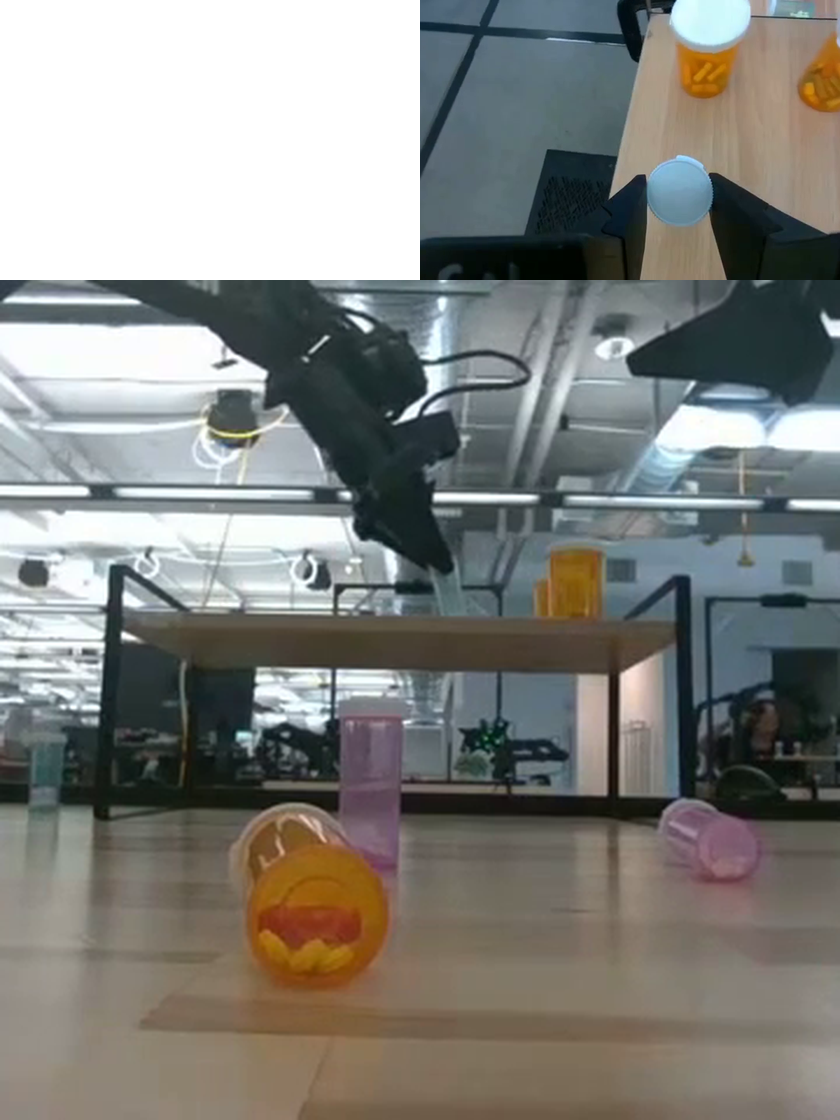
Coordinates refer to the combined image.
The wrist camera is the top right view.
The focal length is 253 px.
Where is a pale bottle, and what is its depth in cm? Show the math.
Position in the image: (679, 191)
Edge pixels: (664, 161), (695, 223)
Apparent size = sqrt((695 - 664)^2 + (223 - 161)^2) = 69 px
True size ≈ 2.7 cm
Depth = focal length * true size / apparent size = 253 * 2.7 / 69 = 9.9 cm
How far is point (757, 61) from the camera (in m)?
0.197
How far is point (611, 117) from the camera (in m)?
1.217
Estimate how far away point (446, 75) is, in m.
1.415
